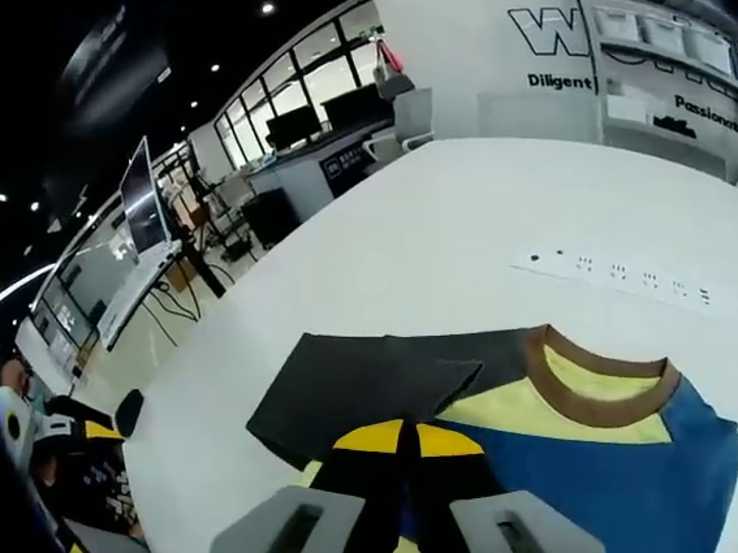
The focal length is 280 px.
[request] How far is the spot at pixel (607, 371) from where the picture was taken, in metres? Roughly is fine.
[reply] 0.14
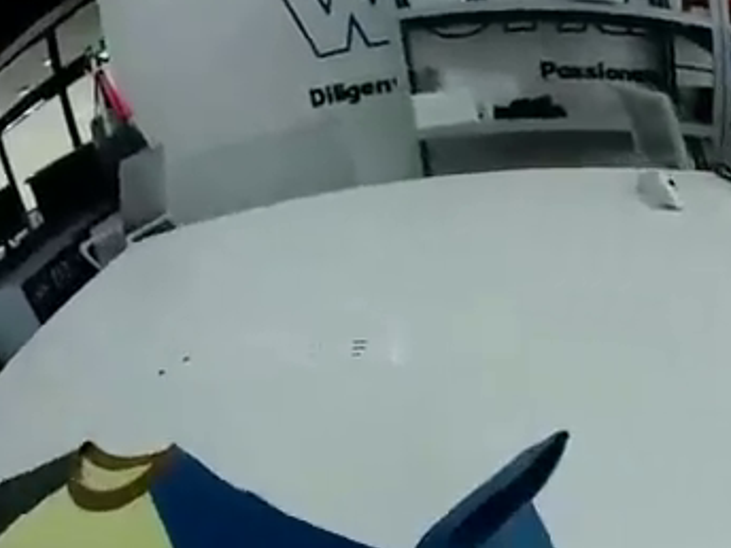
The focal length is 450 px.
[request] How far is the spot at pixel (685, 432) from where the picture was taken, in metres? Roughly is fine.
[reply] 0.20
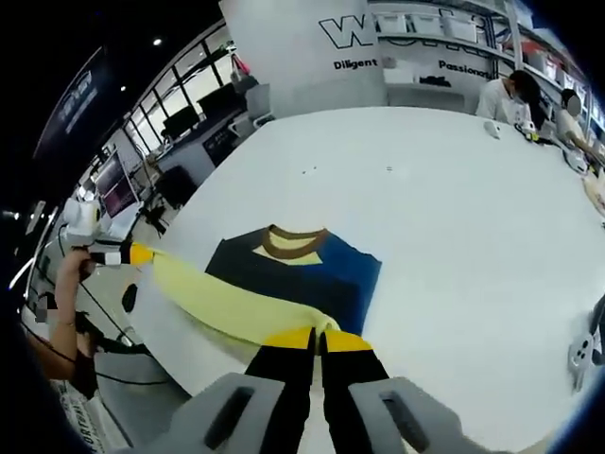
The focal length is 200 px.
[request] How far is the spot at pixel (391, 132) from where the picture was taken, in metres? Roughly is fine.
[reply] 0.57
